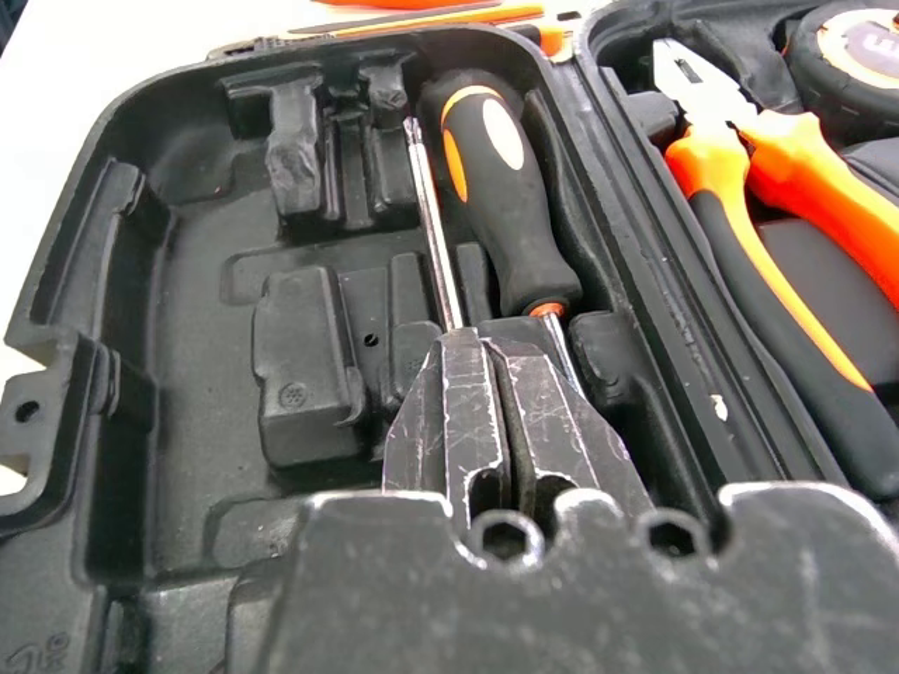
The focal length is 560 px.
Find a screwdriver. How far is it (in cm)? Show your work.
Pixel: (509, 211)
Edge pixels: (485, 246), (549, 223)
Apparent span = √((549 - 485)² + (246 - 223)²) = 68 px
True span ≈ 1.8 cm
Depth = focal length · true span / apparent span = 560 · 1.8 / 68 = 14.8 cm
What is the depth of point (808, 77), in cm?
16.7
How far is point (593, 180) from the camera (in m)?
0.143
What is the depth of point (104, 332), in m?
0.134
